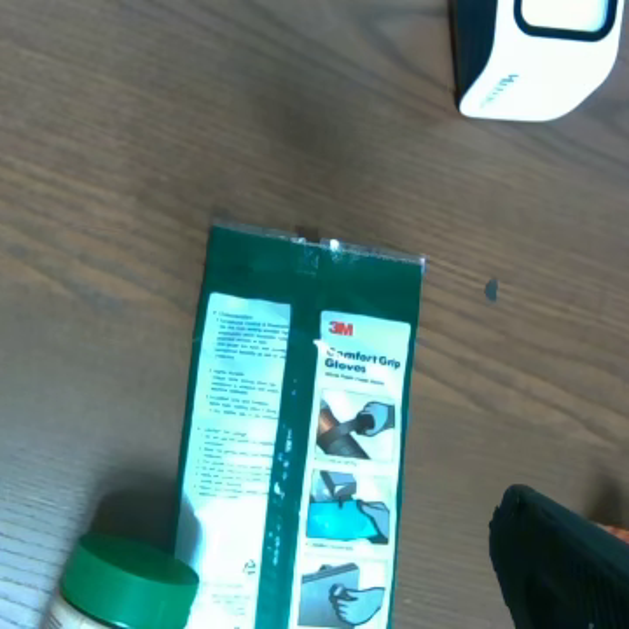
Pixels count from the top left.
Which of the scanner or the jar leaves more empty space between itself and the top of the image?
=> the jar
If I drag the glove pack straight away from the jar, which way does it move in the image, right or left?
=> right
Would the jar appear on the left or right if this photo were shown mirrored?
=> right
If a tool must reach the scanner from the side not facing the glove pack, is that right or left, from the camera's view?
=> right
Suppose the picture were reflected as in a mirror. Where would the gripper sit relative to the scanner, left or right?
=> right
